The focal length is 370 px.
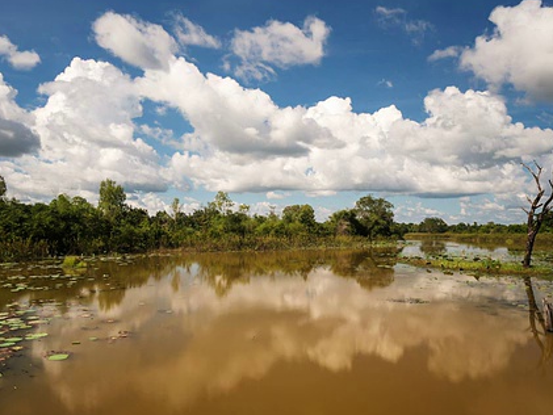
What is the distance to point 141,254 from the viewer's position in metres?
32.5

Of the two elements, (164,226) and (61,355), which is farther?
(164,226)

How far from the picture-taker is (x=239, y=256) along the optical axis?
30998mm

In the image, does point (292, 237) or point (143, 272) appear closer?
point (143, 272)

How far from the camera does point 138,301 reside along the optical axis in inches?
482

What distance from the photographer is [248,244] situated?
3851cm

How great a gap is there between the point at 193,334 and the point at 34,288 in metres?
9.17

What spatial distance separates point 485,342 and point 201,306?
25.1 feet

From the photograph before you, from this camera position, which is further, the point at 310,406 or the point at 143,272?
the point at 143,272

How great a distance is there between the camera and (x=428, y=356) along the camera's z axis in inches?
294

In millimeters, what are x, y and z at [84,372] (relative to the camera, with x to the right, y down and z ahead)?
(-3319, 2843, 6376)

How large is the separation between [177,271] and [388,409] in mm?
17164

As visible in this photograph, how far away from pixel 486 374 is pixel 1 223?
2911cm

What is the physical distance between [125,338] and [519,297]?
511 inches

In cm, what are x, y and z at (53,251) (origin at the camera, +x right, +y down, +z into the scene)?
(-1717, 338, 2800)

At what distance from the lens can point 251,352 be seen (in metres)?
7.59

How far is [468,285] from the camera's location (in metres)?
15.9

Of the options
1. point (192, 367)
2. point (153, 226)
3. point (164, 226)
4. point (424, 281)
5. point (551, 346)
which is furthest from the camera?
point (164, 226)

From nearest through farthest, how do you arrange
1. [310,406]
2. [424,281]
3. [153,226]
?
[310,406], [424,281], [153,226]

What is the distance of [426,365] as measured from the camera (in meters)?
7.00

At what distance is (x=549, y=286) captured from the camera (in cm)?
1564

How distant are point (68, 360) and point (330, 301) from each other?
804cm

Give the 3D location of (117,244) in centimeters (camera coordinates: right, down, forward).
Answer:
(-1412, 332, 3252)
